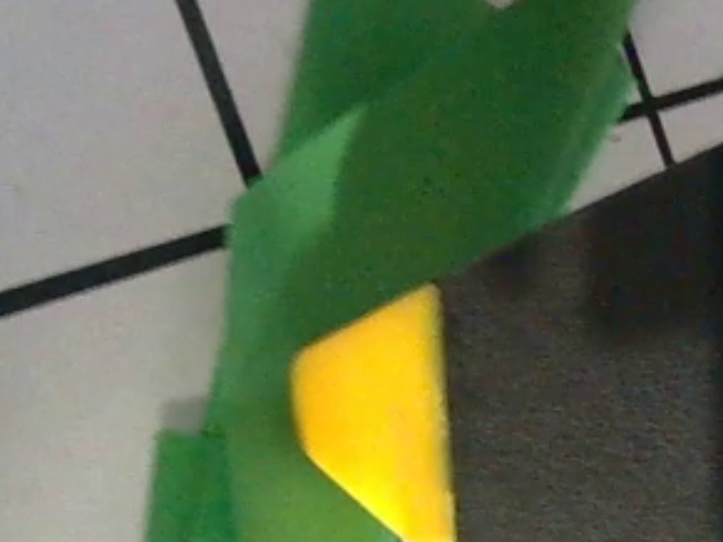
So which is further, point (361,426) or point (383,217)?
The more distant is point (383,217).
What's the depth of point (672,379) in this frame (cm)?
10.8 centimeters from the camera.
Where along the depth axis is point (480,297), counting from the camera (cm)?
I'd say 11.6 centimeters.
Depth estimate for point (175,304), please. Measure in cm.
16.3 centimeters or so.
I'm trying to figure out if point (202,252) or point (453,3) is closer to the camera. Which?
Point (202,252).
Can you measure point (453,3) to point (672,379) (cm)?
Straight line: 11.4 centimeters.
